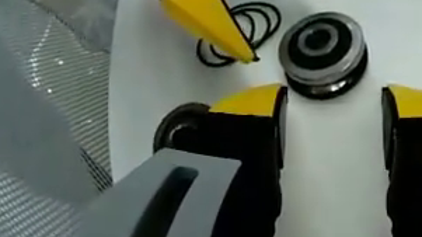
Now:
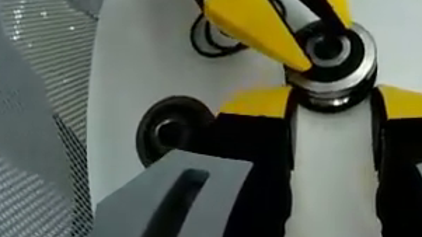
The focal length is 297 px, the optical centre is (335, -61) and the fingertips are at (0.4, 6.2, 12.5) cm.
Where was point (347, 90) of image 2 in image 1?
[338, 76]
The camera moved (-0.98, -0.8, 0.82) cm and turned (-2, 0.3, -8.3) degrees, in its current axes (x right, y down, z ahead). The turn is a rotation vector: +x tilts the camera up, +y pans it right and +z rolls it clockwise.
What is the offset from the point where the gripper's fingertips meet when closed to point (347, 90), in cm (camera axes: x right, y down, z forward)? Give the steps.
In image 1: (338, 76)
Lens distortion: too large to triangulate
Depth by eye: about 10.8 cm
Right of the camera: about 0.5 cm
Down from the camera: about 6.0 cm
Offset = (right, down, depth) - fingertips = (0.5, 6.0, 10.8) - (0.4, 6.2, 12.5) = (0.1, -0.2, -1.7) cm
Would the fingertips close on that exact spot? yes
